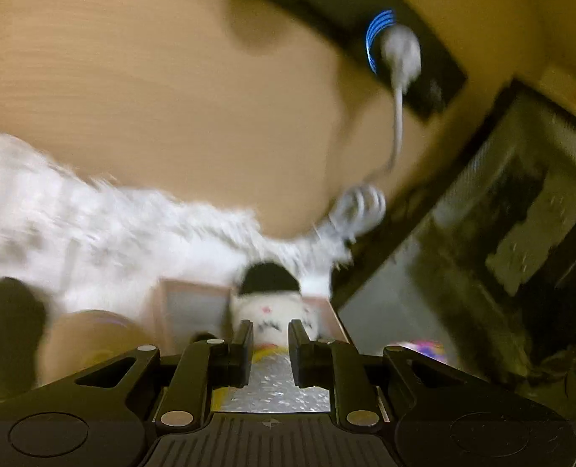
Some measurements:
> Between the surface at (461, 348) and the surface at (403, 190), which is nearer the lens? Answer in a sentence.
Of the surface at (403, 190) and the surface at (461, 348), nearest the camera position is the surface at (461, 348).
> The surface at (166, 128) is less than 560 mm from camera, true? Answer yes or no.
yes
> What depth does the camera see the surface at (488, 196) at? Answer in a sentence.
The z-distance from the camera to the surface at (488, 196) is 317 mm.
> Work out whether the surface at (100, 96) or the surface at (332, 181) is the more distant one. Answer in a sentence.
When the surface at (100, 96) and the surface at (332, 181) are compared by camera distance, the farther is the surface at (332, 181).
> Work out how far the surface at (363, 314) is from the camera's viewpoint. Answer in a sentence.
The estimated depth of the surface at (363, 314) from the camera is 391 mm.
